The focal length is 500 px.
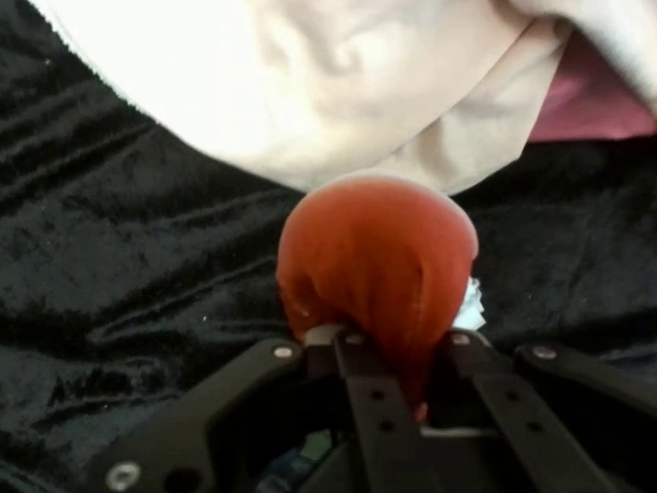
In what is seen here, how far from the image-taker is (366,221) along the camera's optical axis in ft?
0.43

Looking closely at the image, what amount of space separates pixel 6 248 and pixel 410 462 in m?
0.26

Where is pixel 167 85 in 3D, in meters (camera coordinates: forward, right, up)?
(0.235, -0.077, 0.077)

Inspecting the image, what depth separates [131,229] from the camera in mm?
258

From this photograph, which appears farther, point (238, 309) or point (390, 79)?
point (238, 309)

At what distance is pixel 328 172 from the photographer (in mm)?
253

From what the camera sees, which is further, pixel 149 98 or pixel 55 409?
pixel 55 409

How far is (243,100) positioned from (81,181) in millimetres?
95

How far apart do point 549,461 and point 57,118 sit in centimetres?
25.5

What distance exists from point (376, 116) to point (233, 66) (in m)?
0.07

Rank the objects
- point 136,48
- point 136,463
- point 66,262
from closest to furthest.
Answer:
point 136,463 → point 136,48 → point 66,262

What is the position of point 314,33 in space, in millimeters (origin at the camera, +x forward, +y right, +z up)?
(212, -6, 90)

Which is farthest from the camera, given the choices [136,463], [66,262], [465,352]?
[66,262]

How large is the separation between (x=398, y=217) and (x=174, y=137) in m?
0.16

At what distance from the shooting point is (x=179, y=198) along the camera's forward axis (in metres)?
0.26

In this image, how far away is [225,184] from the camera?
0.26 m

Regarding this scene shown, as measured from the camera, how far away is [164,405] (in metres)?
0.28

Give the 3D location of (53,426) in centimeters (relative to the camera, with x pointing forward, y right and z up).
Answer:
(27.7, -15.8, -10.4)

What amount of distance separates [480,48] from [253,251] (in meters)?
0.15

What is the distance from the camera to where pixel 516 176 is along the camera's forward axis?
0.899 ft

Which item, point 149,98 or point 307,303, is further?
point 149,98

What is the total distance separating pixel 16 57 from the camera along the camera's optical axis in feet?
0.77

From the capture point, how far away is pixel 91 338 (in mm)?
269
